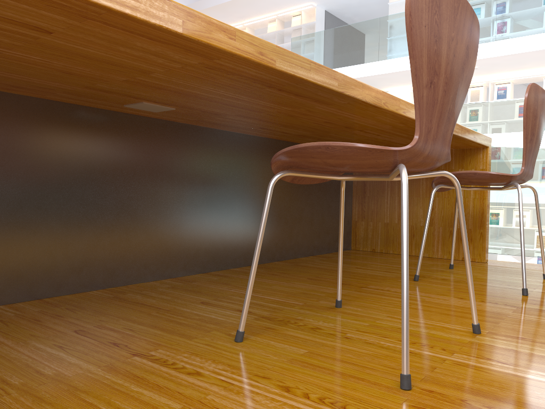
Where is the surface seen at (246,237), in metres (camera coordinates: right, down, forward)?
(-0.11, 0.14, 1.99)

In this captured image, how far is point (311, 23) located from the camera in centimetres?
1001

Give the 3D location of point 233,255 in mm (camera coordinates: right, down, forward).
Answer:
(-158, 211, 1936)

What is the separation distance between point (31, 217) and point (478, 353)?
3.78 ft

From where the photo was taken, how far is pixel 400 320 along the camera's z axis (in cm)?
117

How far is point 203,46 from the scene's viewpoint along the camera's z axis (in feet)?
2.66

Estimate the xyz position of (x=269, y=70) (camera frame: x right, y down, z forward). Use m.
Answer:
(-0.01, -0.27, 0.96)

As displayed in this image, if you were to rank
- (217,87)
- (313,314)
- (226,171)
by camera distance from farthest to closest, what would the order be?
(226,171), (313,314), (217,87)

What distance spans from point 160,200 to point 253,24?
10.4 m

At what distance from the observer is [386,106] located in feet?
4.44

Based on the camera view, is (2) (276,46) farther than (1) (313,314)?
No

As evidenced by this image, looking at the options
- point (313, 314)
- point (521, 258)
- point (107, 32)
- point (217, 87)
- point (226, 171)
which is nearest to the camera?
point (107, 32)

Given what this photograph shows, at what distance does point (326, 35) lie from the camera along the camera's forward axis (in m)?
8.54

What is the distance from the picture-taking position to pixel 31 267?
50.9 inches

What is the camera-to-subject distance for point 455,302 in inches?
54.7

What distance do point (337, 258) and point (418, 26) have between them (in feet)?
5.44

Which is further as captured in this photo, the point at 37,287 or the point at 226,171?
the point at 226,171

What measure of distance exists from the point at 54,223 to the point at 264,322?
2.23ft

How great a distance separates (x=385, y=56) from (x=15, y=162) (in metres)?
7.45

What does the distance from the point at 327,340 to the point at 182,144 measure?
973 mm

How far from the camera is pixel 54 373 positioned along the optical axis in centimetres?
79

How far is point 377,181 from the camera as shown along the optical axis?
2.62 meters

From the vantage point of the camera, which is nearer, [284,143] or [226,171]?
[226,171]
